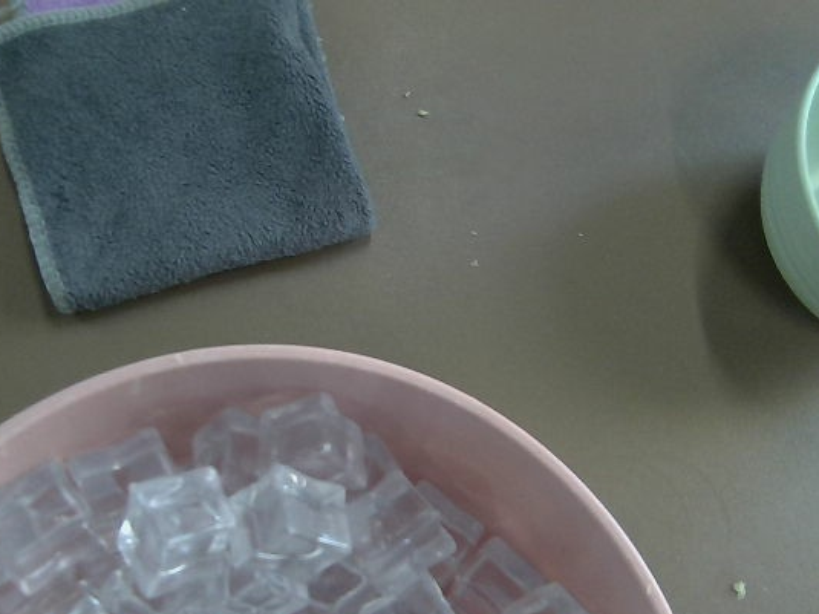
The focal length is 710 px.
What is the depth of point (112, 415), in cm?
17.2
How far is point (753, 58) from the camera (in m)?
0.320
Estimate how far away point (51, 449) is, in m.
0.171
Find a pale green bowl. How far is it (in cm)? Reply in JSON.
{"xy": [809, 195], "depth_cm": 23.7}
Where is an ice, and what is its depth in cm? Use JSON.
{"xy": [173, 542], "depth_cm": 17.7}
